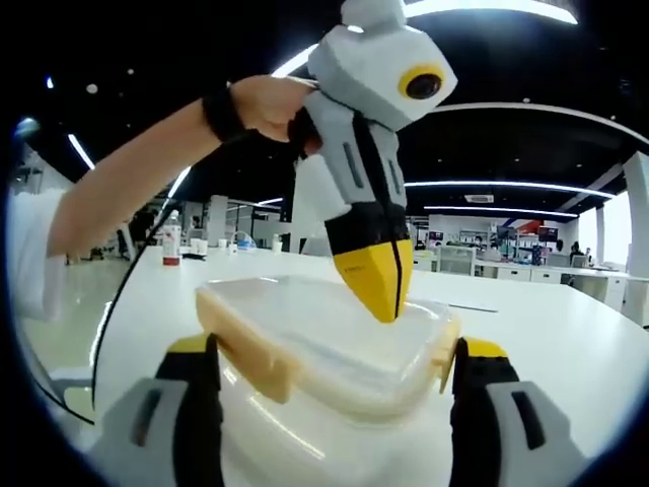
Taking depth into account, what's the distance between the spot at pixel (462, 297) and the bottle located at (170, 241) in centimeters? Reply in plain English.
The vector from the spot at pixel (462, 297) to the bottle located at (170, 241) has a length of 90 centimetres.
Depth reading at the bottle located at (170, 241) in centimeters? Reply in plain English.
The estimated depth of the bottle located at (170, 241) from the camera is 57 centimetres.
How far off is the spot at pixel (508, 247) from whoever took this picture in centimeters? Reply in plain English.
The estimated depth of the spot at pixel (508, 247) from the camera is 384 centimetres.
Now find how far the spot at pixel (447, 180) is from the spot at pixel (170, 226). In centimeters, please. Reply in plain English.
In the real scene, the spot at pixel (170, 226) and the spot at pixel (447, 180) are separated by 485 centimetres, point to point.
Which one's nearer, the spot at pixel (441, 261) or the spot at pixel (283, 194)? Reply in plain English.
Between the spot at pixel (283, 194) and the spot at pixel (441, 261), the nearer to the camera turns out to be the spot at pixel (441, 261).
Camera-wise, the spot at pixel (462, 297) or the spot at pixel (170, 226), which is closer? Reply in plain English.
Between the spot at pixel (462, 297) and the spot at pixel (170, 226), the one more in the foreground is the spot at pixel (462, 297).
